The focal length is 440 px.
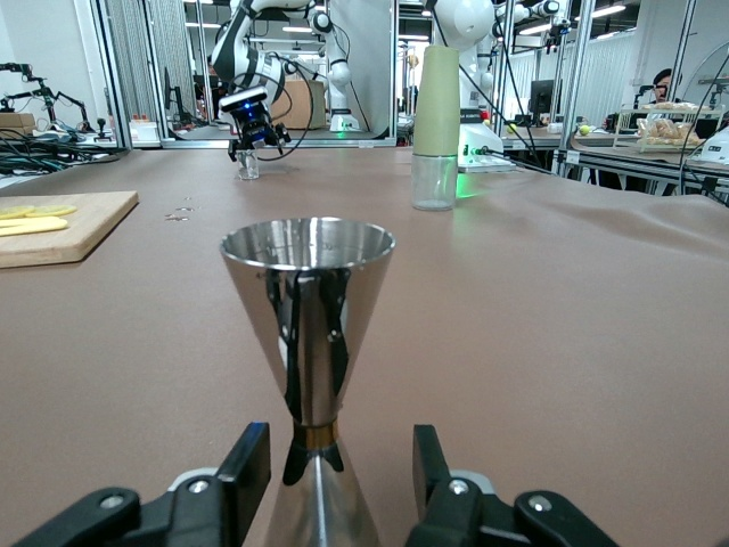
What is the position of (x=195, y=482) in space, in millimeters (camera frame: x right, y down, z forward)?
(-45, 53, 115)

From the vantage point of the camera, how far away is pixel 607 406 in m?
0.234

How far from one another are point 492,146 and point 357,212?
631 mm

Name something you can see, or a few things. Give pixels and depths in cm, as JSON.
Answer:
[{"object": "jigger", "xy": [306, 343], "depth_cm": 11.4}]

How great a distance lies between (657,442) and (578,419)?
1.37 inches

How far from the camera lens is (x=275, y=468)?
192 millimetres

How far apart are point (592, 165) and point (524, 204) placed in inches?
51.36

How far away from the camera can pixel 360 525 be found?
0.487 ft

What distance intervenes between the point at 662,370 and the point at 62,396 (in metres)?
0.348

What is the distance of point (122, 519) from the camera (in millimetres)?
102

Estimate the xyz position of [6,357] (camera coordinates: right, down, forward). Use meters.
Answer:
(-0.228, 0.050, 0.276)

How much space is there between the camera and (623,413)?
228 mm

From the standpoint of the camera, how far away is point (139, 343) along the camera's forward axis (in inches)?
11.58

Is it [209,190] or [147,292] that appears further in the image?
[209,190]

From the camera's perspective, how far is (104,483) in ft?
0.602

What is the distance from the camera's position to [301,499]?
0.143 meters

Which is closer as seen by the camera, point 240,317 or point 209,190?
point 240,317

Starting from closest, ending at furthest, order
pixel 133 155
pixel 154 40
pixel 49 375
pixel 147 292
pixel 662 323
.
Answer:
pixel 49 375 → pixel 662 323 → pixel 147 292 → pixel 133 155 → pixel 154 40
